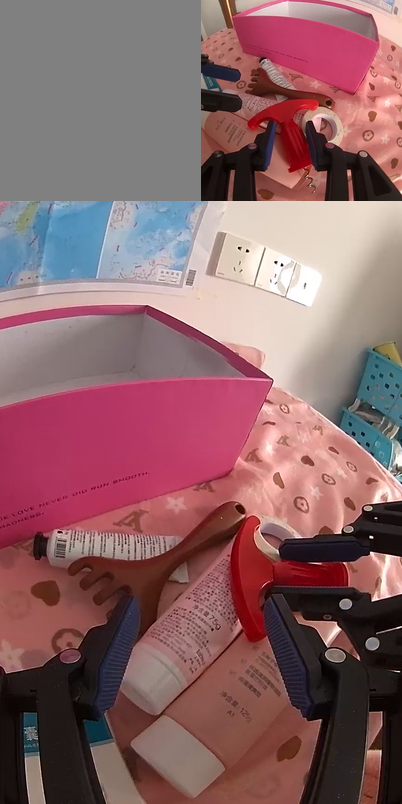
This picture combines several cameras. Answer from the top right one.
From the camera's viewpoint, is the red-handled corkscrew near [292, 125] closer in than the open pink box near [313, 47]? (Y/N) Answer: Y.
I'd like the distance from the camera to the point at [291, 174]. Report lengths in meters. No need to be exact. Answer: 0.11 meters.
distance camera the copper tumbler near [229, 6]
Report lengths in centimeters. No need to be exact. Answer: 30 centimeters.
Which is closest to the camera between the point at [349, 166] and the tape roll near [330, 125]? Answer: The point at [349, 166].
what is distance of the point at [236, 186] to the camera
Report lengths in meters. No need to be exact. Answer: 0.04 meters.
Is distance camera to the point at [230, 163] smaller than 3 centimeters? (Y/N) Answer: N.
